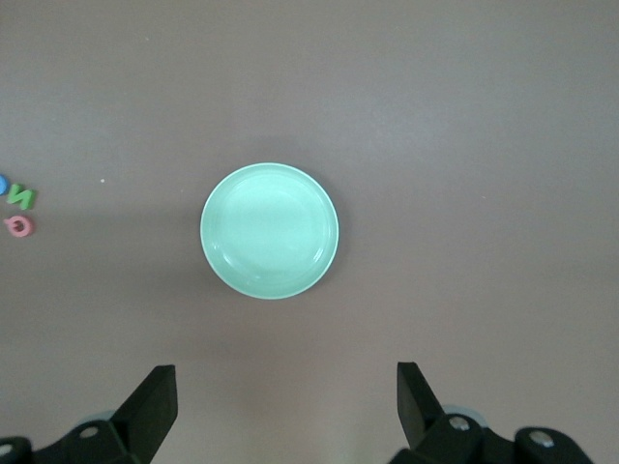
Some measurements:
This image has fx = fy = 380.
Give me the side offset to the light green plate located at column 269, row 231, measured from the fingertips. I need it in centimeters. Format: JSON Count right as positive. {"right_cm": -4.8}
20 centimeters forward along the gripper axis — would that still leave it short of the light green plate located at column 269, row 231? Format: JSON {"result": true}
